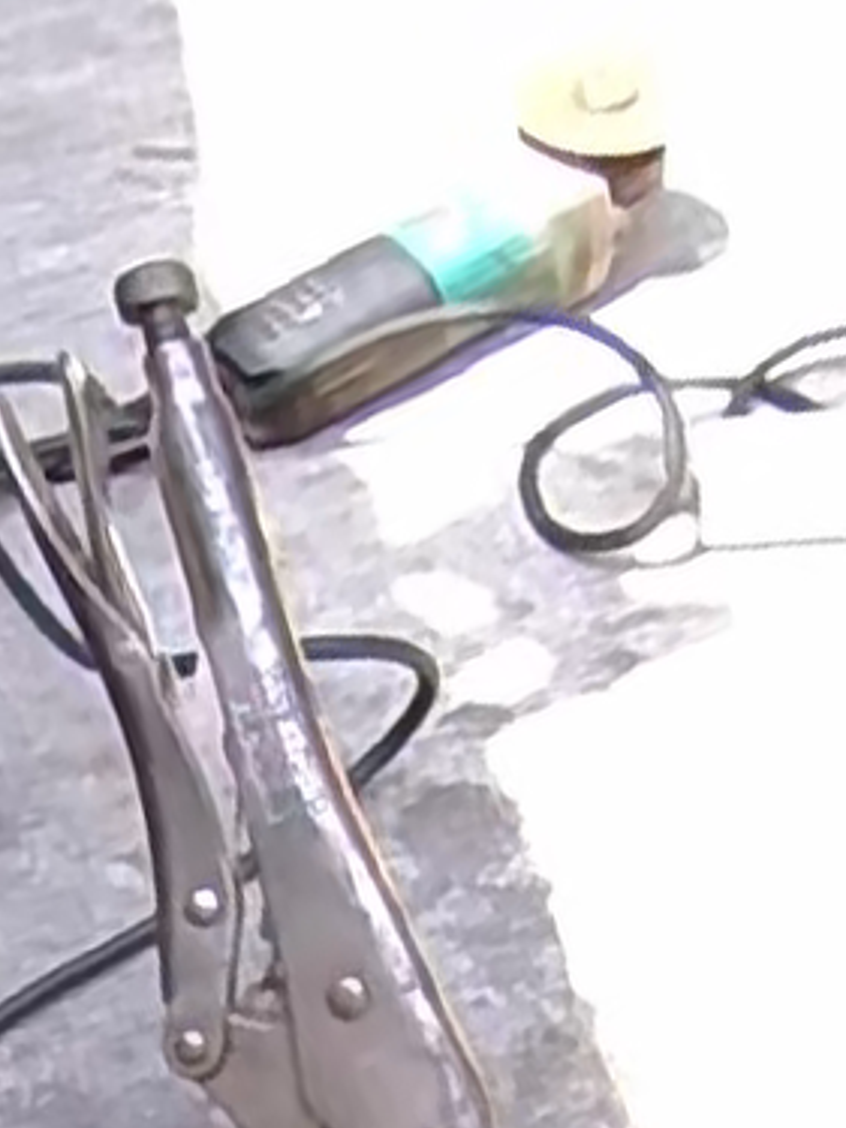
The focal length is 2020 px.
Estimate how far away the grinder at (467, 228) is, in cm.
92.2
